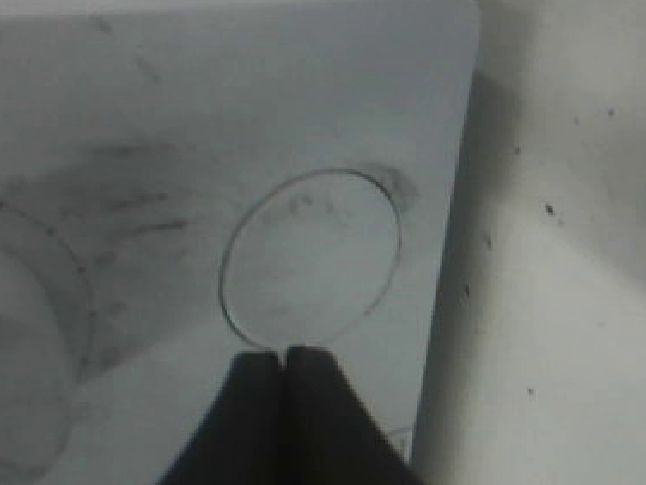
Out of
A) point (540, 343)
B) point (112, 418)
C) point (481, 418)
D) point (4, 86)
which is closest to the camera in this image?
point (4, 86)

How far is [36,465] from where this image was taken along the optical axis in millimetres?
120

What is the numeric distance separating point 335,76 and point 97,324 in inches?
2.11

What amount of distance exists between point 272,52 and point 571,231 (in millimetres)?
67

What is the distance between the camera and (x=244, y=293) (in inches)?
5.68

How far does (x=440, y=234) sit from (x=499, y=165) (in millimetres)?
23

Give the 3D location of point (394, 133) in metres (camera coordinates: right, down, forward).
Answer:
(0.012, -0.018, 0.144)

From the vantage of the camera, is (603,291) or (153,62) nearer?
(153,62)

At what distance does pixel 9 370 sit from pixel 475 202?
0.10 meters

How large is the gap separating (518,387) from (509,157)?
0.156 ft

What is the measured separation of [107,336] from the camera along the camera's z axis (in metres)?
0.14

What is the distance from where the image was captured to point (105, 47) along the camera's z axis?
0.11m

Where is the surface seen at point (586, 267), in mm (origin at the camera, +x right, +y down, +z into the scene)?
(47, 4, 157)

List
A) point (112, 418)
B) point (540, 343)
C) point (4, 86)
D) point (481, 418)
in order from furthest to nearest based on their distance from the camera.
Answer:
point (481, 418), point (540, 343), point (112, 418), point (4, 86)

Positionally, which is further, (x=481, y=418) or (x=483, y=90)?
(x=481, y=418)

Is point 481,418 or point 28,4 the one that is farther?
point 481,418

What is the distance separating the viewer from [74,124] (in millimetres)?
116

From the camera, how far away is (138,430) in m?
0.15

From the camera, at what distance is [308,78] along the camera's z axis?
13.1cm

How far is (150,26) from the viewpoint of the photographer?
115mm

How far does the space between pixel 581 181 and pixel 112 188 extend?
82mm

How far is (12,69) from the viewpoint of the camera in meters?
0.11

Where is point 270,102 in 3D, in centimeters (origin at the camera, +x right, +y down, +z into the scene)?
(-0.8, -2.1, 13.0)
